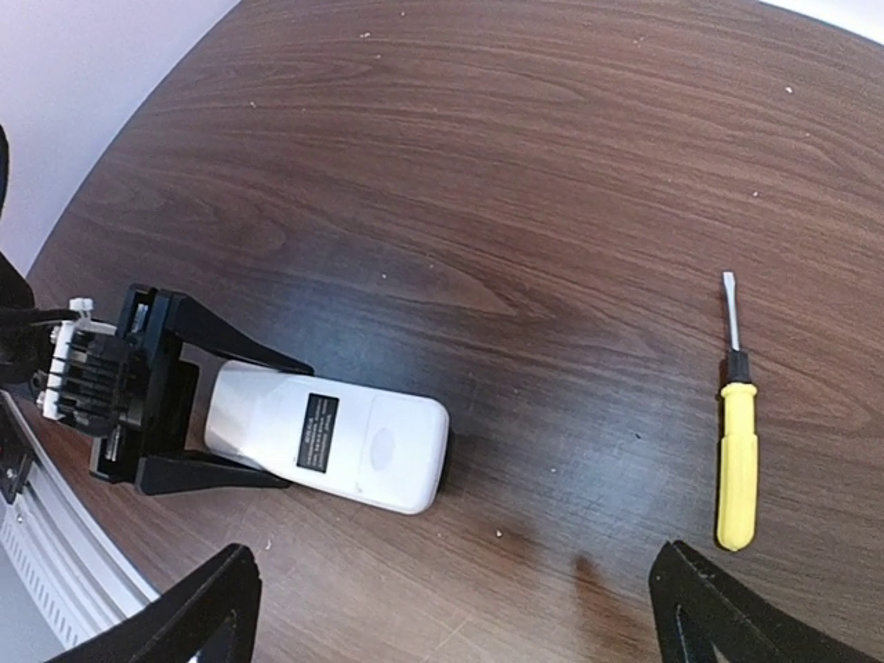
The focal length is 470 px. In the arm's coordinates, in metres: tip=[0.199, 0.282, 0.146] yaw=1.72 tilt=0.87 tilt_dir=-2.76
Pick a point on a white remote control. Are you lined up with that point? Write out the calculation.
White remote control: at (366, 445)
Going straight down, the gripper lands at: (529, 548)
Offset right in the image ≈ -0.065 m
Offset up in the image ≈ 0.049 m
Image right, in the arm's axes = (cos(yaw), sin(yaw)) = (cos(1.72), sin(1.72)) = (-0.149, 0.989)
Image up, in the arm's axes = (-sin(yaw), cos(yaw)) = (-0.989, -0.149)
Move = offset right × image right + offset up × image up = -0.065 × (-0.149, 0.989) + 0.049 × (-0.989, -0.149) = (-0.039, -0.072) m
Goal = tip + move = (0.199, 0.282) + (-0.039, -0.072) = (0.160, 0.210) m
Distance to move = √((-0.039)² + (-0.072)²) = 0.082 m
Lined up (within 0.02 m)? 0.082 ≥ 0.02, so no
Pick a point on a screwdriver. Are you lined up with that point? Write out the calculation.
Screwdriver: at (738, 482)
Going straight down, the gripper lands at: (529, 548)
Offset right in the image ≈ 0.105 m
Offset up in the image ≈ 0.021 m
Image right, in the arm's axes = (cos(yaw), sin(yaw)) = (cos(1.72), sin(1.72)) = (-0.149, 0.989)
Image up, in the arm's axes = (-sin(yaw), cos(yaw)) = (-0.989, -0.149)
Move = offset right × image right + offset up × image up = 0.105 × (-0.149, 0.989) + 0.021 × (-0.989, -0.149) = (-0.036, 0.101) m
Goal = tip + move = (0.199, 0.282) + (-0.036, 0.101) = (0.163, 0.383) m
Distance to move = √((-0.036)² + 0.101²) = 0.107 m
Lined up (within 0.02 m)? 0.107 ≥ 0.02, so no
